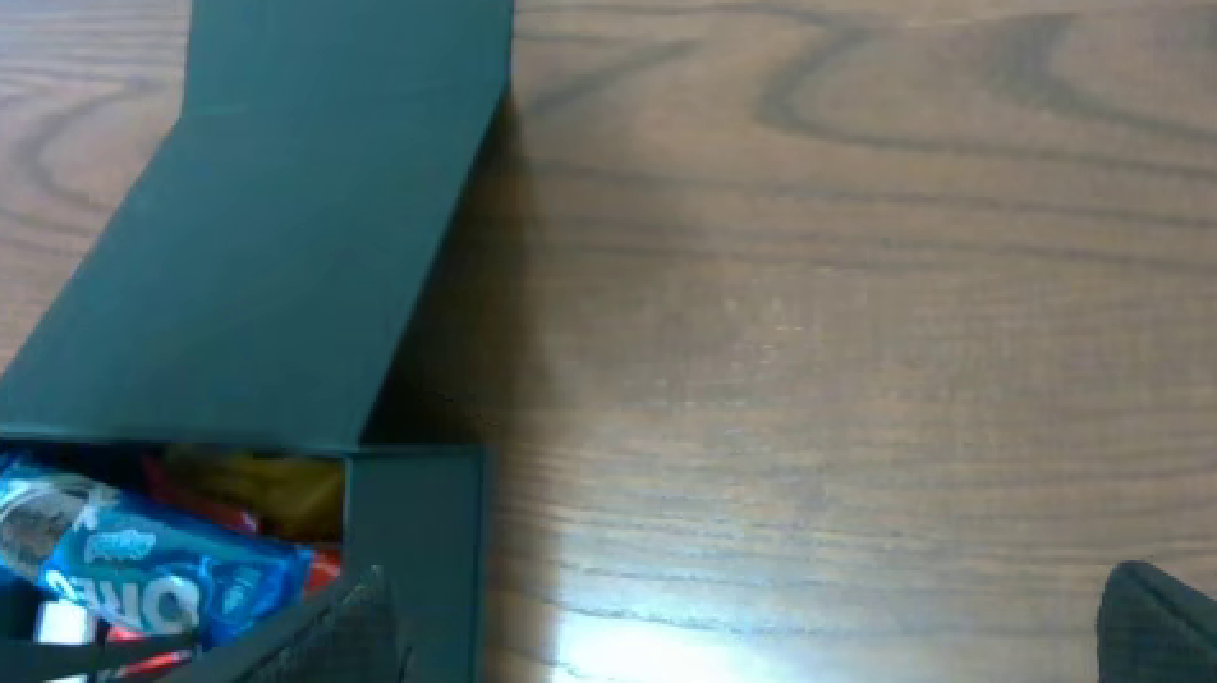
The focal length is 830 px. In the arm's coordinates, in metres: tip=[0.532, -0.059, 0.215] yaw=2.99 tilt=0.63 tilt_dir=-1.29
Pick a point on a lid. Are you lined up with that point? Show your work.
Lid: pixel (218, 333)
Going straight down, the gripper lands at: (916, 501)
Gap right in the image ~ -0.271 m
Gap up in the image ~ 0.063 m
Image right, in the arm's axes = (cos(yaw), sin(yaw)) = (cos(2.99), sin(2.99)) = (-0.989, 0.151)
Image up, in the arm's axes = (-sin(yaw), cos(yaw)) = (-0.151, -0.989)
Move = gap right * image right + gap up * image up = -0.271 * (-0.989, 0.151) + 0.063 * (-0.151, -0.989) = (0.259, -0.103) m
New position = tip + move = (0.532, -0.059) + (0.259, -0.103) = (0.791, -0.162) m
Length of the move = sqrt(0.259**2 + (-0.103)**2) = 0.279 m
Lined up (within 0.02 m)? 0.279 >= 0.02, so no
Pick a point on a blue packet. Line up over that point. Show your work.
Blue packet: pixel (139, 561)
Going straight down, the gripper lands at: (916, 501)
Gap right in the image ~ -0.256 m
Gap up in the image ~ -0.022 m
Image right, in the arm's axes = (cos(yaw), sin(yaw)) = (cos(2.99), sin(2.99)) = (-0.989, 0.151)
Image up, in the arm's axes = (-sin(yaw), cos(yaw)) = (-0.151, -0.989)
Move = gap right * image right + gap up * image up = -0.256 * (-0.989, 0.151) + (-0.022) * (-0.151, -0.989) = (0.257, -0.017) m
New position = tip + move = (0.532, -0.059) + (0.257, -0.017) = (0.789, -0.076) m
Length of the move = sqrt(0.257**2 + (-0.017)**2) = 0.258 m
Lined up before moving (within 0.02 m)? 0.258 >= 0.02, so no
